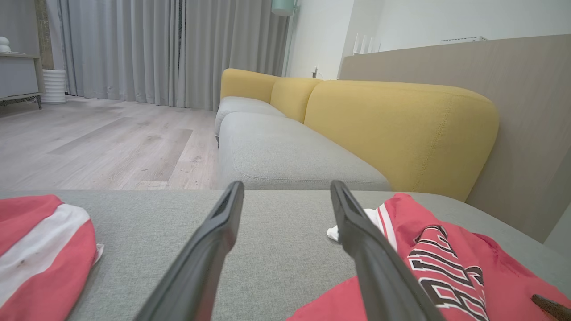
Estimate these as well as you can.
How much distance separates the camera from the point at [314, 119]? I need it in metres.
Answer:
1.5 m
Guess how far the point at [310, 171] is from the lens. I need it in metres.
Answer:
0.7 m
How much farther from the camera is the point at [173, 22] than the point at [118, 268]? I need it in metres.
Answer:
2.7 m
How much distance separates the camera from the point at [196, 154]? I need it in metres.
Answer:
1.6 m
